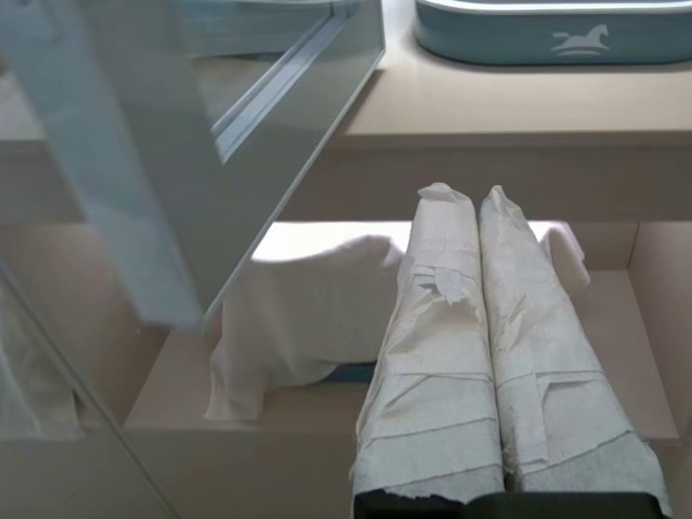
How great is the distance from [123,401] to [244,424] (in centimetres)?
18.8

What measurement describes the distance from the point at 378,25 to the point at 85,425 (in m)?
0.73

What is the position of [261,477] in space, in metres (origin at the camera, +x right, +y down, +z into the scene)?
(-0.133, 0.355, 0.965)

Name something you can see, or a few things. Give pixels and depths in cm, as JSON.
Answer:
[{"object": "blue tray", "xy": [574, 18], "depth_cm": 52.0}, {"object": "open door", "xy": [86, 110], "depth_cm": 24.1}]

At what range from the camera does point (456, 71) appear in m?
0.57

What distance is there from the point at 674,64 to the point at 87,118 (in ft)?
1.75

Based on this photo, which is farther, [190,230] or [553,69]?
[553,69]

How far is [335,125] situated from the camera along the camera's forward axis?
0.48 m

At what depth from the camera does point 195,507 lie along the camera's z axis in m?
1.08

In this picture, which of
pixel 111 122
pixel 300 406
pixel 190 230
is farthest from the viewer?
pixel 300 406

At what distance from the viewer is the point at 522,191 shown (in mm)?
507

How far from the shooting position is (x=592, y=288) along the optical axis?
98.8 centimetres

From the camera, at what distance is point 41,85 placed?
0.781 ft

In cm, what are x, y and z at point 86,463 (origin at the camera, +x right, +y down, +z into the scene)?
(-41.3, 33.0, 99.3)

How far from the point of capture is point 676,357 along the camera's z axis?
0.77 metres

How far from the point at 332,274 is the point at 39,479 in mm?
665

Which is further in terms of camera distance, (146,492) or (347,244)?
(146,492)

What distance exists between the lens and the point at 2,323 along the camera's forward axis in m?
0.90
